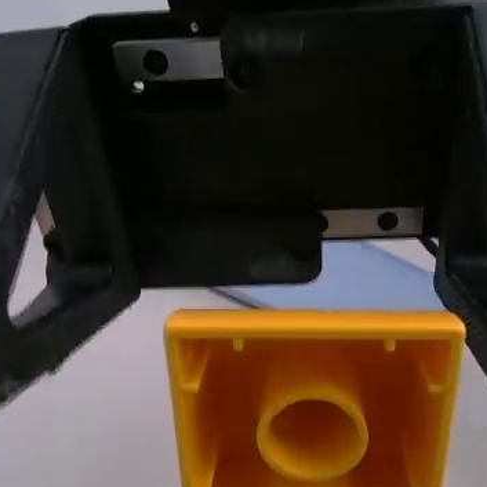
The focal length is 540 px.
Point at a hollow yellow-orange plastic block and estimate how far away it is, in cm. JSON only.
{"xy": [315, 413], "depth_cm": 7.7}
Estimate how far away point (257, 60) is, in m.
0.121
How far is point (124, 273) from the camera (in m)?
0.140
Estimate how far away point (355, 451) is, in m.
0.071
